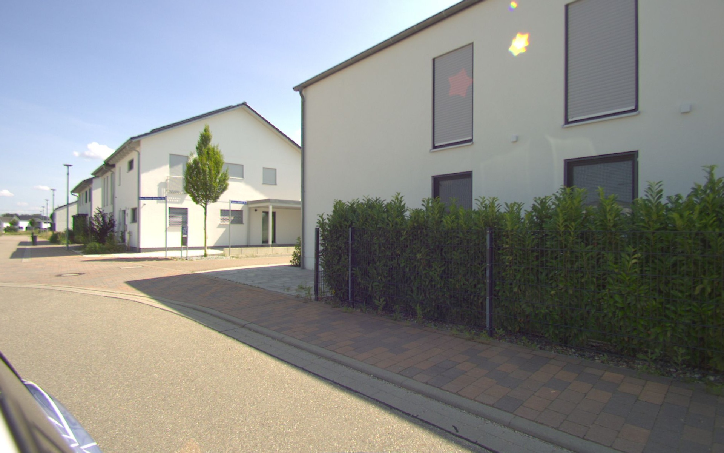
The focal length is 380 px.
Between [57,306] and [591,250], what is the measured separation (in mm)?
9162

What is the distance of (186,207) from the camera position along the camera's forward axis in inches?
880

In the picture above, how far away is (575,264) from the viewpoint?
13.6 ft

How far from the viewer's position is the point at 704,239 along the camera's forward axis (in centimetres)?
339

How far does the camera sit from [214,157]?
61.8ft

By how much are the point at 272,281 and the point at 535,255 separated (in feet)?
22.7

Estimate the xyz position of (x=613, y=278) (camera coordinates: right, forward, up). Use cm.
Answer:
(271, 396, -54)

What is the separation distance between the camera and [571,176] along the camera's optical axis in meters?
6.61

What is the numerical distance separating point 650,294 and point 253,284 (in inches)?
313

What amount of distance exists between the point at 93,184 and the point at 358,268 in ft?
132

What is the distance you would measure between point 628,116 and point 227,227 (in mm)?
22040

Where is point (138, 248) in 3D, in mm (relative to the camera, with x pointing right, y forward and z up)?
(-12114, 20899, -1236)

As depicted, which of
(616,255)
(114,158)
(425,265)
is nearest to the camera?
(616,255)

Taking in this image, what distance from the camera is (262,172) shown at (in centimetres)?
2564

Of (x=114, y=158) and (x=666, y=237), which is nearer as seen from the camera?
(x=666, y=237)

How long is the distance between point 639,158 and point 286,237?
23057 millimetres

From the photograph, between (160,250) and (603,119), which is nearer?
(603,119)

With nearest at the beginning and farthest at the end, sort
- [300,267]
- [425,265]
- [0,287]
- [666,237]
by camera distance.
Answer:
[666,237]
[425,265]
[0,287]
[300,267]

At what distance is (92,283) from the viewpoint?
10.3 m

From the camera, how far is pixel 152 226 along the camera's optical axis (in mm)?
21149

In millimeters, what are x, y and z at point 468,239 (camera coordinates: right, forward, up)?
(1527, 5111, -183)

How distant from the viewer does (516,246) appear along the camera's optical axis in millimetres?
4526

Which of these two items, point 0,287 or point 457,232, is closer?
point 457,232
